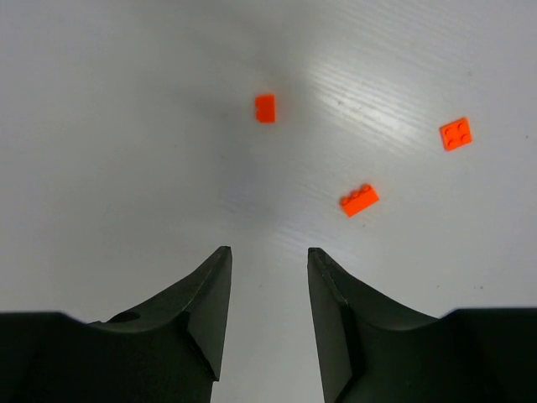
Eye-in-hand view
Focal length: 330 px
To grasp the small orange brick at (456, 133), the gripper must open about 18 millimetres.
